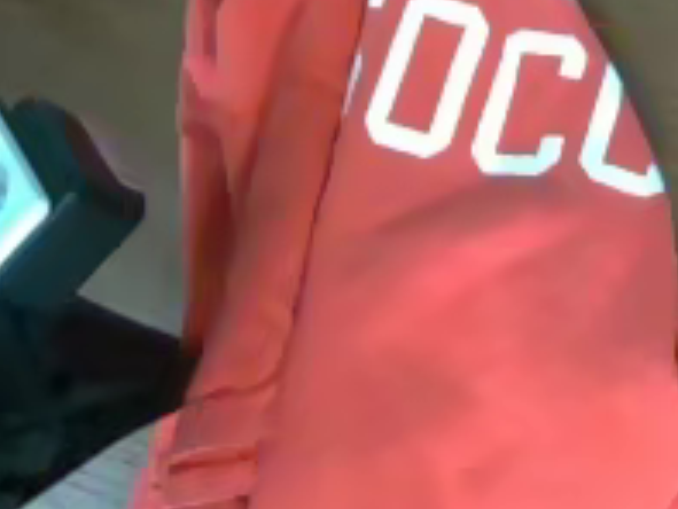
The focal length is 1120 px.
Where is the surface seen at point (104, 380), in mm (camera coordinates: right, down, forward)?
(-67, 37, 361)

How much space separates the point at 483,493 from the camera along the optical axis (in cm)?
36.0

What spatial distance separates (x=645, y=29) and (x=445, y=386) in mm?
141

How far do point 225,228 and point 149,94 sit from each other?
70mm

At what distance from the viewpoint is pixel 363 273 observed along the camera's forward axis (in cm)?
37.9

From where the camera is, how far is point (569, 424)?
35.5 cm

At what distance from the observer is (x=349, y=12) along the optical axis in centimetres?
39.5

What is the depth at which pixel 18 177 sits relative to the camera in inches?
11.36

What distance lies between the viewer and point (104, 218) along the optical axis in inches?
11.69

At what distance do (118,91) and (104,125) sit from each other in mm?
15

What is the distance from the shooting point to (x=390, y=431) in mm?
368

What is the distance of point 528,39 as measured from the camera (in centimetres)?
37.1

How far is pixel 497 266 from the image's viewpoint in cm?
36.6

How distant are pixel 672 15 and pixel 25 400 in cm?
23.6

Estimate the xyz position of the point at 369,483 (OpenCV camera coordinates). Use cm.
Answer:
(1.2, 7.3, 36.9)

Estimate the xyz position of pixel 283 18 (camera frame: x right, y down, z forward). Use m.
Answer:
(-0.018, -0.084, 0.407)
